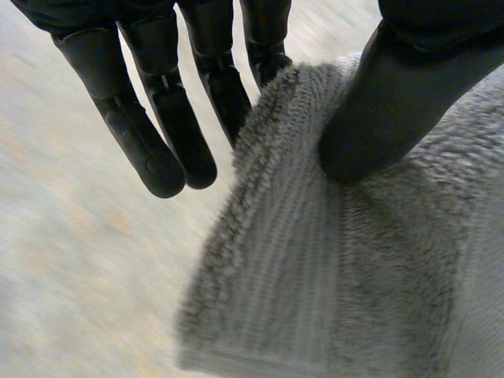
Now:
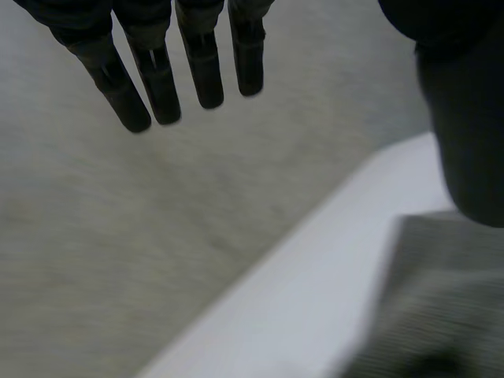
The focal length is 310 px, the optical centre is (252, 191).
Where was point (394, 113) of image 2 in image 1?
out of view
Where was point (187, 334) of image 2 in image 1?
out of view
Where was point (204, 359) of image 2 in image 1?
out of view
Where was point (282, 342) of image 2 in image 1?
out of view
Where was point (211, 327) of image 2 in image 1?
out of view
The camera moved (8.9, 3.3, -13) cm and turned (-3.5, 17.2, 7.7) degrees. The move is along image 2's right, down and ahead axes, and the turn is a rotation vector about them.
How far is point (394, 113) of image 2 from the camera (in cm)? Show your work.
Match in image 1: out of view, so can't triangulate
Depth ≈ 108.9 cm
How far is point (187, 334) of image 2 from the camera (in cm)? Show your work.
Match in image 1: out of view, so can't triangulate
Depth ≈ 62.4 cm
